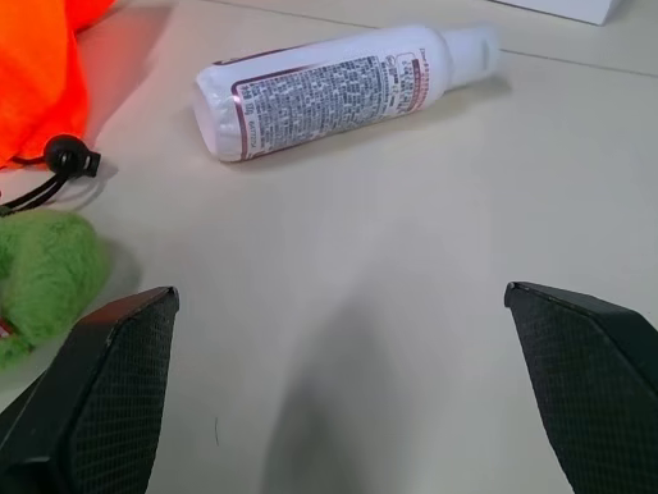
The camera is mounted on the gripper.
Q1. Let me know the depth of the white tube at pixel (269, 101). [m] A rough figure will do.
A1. Close to 0.20 meters.

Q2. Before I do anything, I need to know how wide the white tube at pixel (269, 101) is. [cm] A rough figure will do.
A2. roughly 4 centimeters

